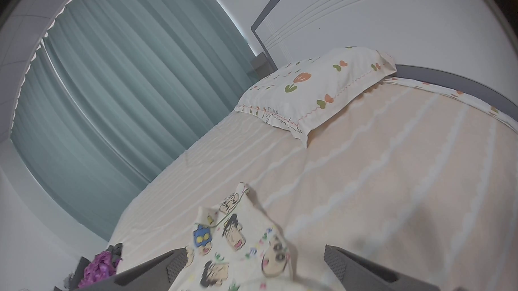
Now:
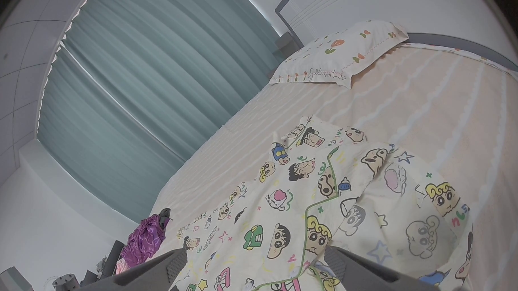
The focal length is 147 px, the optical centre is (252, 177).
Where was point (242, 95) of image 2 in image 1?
[210, 116]
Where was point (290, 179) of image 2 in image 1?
[202, 283]
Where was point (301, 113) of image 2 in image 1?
[245, 170]
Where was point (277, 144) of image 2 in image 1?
[199, 226]
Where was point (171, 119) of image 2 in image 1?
[136, 137]
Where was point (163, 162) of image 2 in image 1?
[126, 182]
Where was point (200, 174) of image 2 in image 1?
[151, 212]
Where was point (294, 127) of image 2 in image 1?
[230, 194]
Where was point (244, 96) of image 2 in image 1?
[212, 117]
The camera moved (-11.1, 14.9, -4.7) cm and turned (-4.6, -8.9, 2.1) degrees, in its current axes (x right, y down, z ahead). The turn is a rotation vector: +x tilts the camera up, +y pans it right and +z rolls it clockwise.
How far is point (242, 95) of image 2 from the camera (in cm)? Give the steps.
Same point in image 1: (210, 116)
Lens distortion: too large to triangulate
Depth: about 135.9 cm
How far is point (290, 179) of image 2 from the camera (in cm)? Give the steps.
Same point in image 1: (202, 283)
Lens distortion: too large to triangulate
Depth: about 26.1 cm
